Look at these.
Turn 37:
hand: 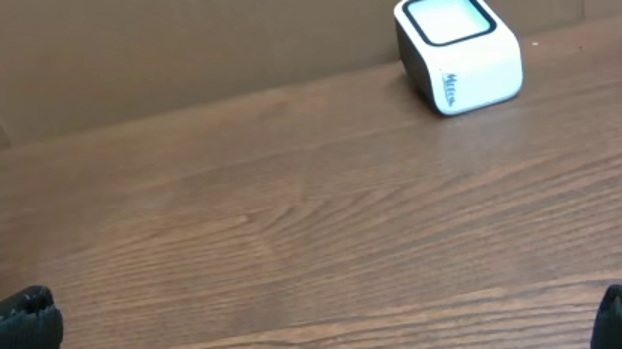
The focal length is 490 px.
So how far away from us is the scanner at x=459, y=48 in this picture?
About 0.446 meters.
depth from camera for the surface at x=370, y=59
About 0.619 meters.
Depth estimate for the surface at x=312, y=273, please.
About 0.341 meters.
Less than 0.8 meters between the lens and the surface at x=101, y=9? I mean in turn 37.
Yes.
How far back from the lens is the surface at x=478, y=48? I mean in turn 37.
About 0.444 meters.
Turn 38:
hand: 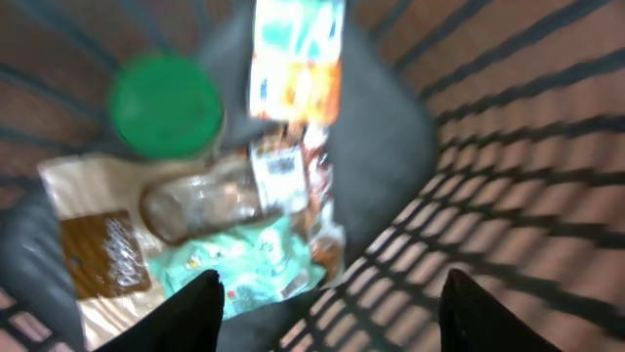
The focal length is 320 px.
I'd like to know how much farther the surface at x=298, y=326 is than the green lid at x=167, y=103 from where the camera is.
About 0.076 meters.
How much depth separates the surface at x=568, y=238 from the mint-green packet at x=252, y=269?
About 0.089 meters.
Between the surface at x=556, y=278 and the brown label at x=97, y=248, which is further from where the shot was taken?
The brown label at x=97, y=248.
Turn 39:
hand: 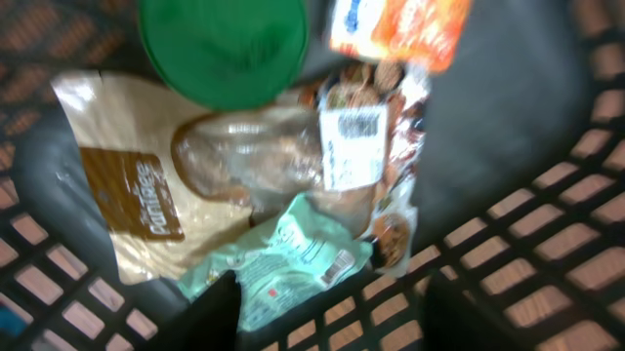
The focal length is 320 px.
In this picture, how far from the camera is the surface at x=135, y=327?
About 0.233 meters.
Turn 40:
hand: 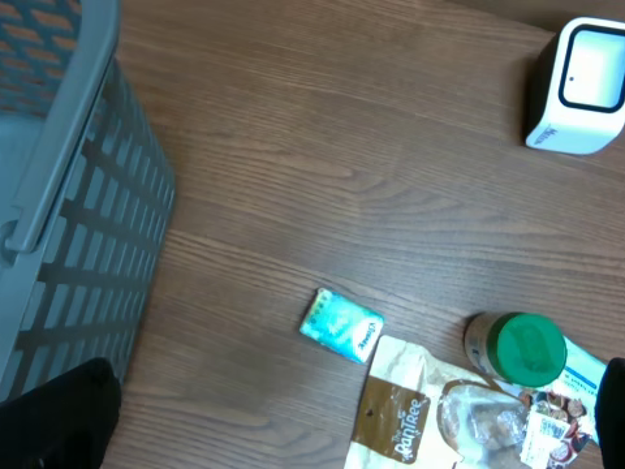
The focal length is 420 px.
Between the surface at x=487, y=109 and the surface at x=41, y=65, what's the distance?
About 0.454 meters.
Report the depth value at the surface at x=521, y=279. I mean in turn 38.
About 0.157 meters.
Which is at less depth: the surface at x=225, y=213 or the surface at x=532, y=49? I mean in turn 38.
The surface at x=532, y=49.
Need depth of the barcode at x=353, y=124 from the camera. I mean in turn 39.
About 0.195 meters.
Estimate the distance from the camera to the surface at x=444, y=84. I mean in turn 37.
About 0.450 meters.
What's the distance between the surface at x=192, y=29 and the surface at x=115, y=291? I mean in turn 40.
About 0.346 meters.
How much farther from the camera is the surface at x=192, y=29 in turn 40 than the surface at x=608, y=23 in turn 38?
0.363 meters.
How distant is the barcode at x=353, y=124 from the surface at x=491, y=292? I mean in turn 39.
About 0.125 meters.
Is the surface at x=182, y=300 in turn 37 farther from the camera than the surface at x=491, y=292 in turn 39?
Yes.
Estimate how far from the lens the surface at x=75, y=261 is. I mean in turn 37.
About 0.411 meters.
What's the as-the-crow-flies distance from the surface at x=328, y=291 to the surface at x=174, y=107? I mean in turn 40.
About 0.279 meters.
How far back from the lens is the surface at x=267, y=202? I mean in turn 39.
About 0.212 meters.
